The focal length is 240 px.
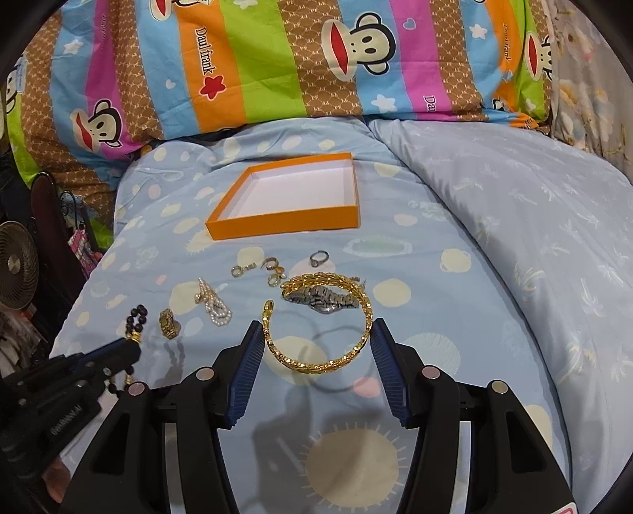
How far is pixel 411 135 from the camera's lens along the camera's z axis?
44.9cm

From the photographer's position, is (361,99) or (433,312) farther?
(361,99)

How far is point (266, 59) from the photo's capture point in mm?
425

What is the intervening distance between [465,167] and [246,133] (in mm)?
517

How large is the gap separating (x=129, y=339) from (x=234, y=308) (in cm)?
11.2

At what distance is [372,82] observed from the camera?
0.496 meters

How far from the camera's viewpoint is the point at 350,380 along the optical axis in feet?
0.542

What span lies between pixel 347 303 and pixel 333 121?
49.4 centimetres

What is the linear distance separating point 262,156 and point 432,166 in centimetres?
34.5

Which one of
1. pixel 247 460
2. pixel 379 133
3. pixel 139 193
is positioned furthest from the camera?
pixel 139 193

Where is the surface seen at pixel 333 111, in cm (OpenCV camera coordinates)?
(3.9, -39.0, 53.0)

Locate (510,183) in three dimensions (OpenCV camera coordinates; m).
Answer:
(0.291, -0.126, 0.271)

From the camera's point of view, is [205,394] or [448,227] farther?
[448,227]

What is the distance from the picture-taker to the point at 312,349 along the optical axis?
18.9cm

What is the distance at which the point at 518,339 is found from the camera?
153mm

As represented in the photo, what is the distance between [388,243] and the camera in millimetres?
266

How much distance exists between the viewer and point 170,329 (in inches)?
8.53
